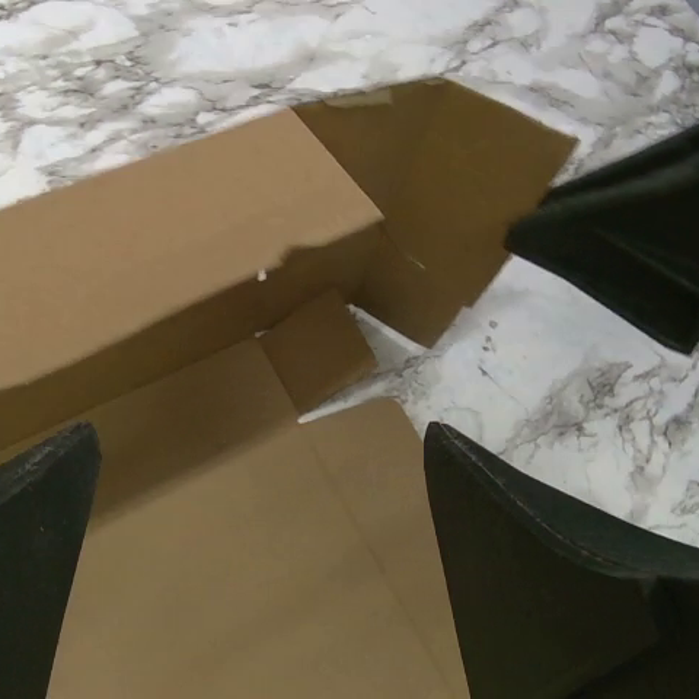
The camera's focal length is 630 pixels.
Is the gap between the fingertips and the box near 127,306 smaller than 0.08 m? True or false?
true
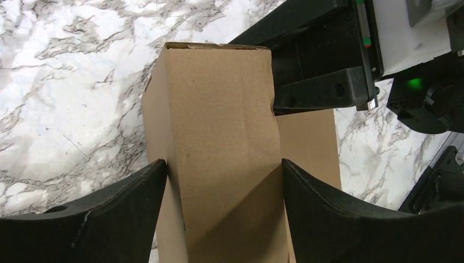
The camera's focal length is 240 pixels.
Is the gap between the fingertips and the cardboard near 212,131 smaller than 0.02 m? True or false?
false
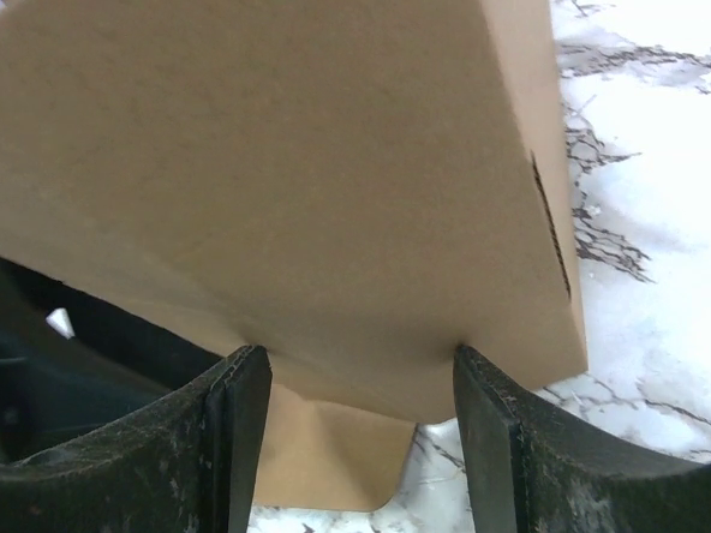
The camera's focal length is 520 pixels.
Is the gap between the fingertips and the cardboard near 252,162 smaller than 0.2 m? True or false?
true
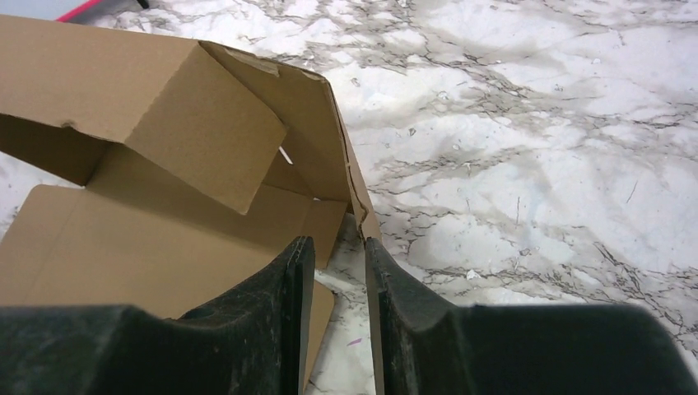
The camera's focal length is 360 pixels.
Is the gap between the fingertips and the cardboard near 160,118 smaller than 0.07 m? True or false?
false
